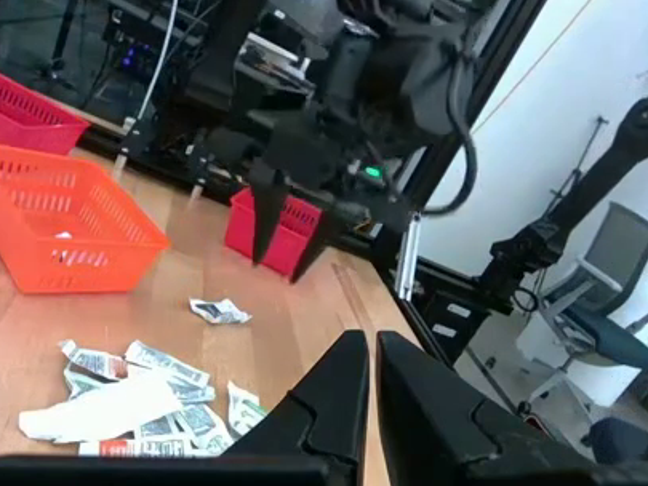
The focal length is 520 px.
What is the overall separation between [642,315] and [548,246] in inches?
72.52

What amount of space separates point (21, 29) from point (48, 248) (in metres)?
2.592

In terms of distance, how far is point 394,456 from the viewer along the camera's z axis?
0.086 meters

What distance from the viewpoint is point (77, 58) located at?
7.953ft

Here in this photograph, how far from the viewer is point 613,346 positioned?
2.101 meters

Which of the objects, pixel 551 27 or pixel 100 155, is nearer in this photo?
pixel 100 155

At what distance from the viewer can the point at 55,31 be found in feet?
7.879

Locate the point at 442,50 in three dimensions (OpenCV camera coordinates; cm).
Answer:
(8.6, -14.1, 38.6)

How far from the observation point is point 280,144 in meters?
0.406

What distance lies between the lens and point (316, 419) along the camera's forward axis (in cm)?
6.6

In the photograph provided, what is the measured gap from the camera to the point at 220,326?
18.00 inches

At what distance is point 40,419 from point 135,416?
5.1 centimetres

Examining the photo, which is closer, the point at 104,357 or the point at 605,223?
the point at 104,357

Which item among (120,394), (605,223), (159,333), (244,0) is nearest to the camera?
(120,394)

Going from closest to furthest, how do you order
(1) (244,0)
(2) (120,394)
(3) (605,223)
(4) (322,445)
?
(4) (322,445) < (2) (120,394) < (1) (244,0) < (3) (605,223)

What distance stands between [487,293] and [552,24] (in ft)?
6.276

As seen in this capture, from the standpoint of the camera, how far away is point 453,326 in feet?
3.345

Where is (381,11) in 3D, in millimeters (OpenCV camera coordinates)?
(45, -180, 411)

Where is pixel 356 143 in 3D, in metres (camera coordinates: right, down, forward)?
(0.024, -0.076, 0.401)

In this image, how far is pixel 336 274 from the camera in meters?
0.728

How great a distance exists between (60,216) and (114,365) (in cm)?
20.5

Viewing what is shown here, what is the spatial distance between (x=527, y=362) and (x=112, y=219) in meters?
2.395
